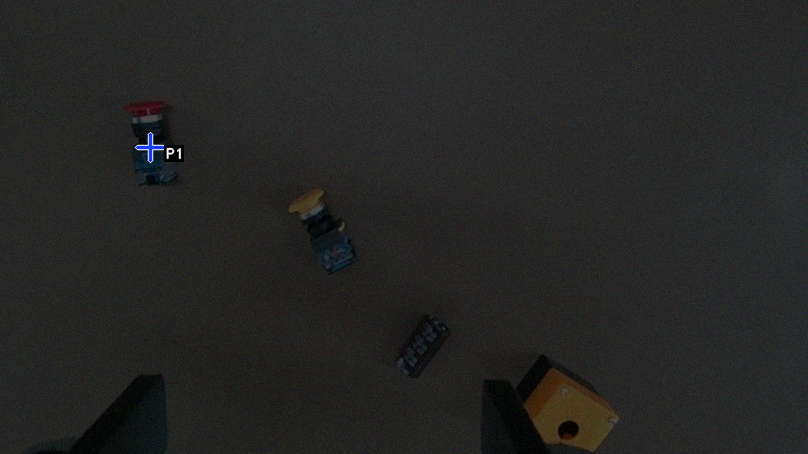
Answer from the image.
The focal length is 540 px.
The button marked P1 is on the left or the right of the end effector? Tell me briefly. Looks like left.
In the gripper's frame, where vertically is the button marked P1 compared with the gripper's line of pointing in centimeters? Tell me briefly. Offset is 6.5 centimeters up.
